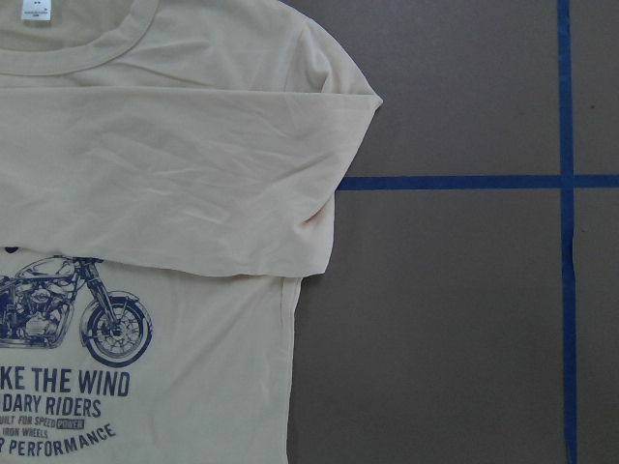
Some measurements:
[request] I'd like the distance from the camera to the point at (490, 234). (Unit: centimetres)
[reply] Maybe 33.8 cm.
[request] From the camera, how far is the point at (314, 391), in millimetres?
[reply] 332 mm.
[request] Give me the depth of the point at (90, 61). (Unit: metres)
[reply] Estimated at 0.334 m.
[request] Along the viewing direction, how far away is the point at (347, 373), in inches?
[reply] 13.1 in from the camera.
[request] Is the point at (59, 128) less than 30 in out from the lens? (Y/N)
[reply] Y
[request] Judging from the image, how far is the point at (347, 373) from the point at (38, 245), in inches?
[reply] Close to 9.7 in.
